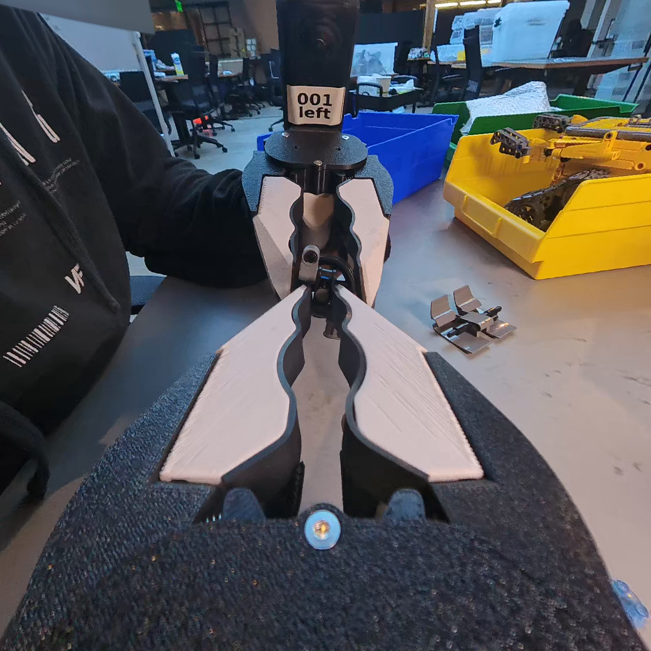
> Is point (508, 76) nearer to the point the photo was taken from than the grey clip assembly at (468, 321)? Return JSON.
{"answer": false}
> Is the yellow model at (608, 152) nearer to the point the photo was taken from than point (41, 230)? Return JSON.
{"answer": false}
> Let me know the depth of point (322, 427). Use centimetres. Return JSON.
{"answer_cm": 21.7}
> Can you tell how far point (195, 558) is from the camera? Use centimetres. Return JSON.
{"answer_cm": 4.9}
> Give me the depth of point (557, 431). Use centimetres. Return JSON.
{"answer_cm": 20.4}
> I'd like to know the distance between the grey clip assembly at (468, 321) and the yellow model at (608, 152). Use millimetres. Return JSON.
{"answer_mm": 234}
